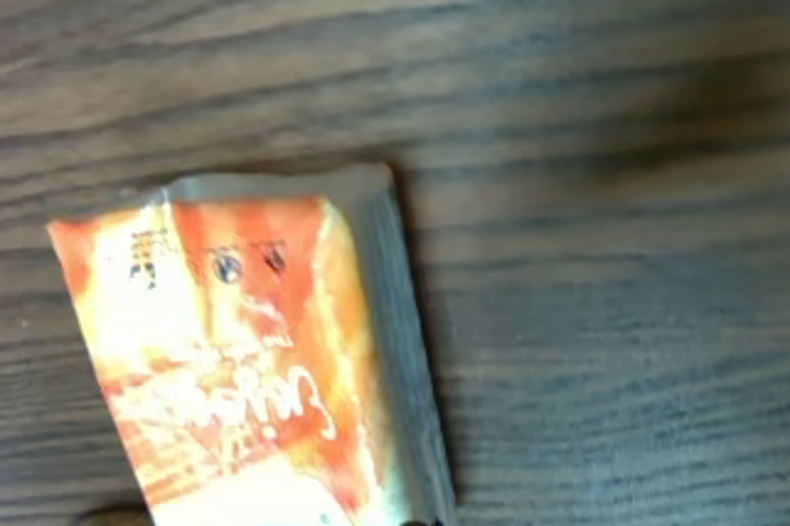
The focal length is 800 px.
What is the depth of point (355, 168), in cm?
13.6
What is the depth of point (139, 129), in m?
0.142
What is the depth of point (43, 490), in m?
0.177
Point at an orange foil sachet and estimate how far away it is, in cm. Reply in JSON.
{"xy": [239, 281], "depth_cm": 12.0}
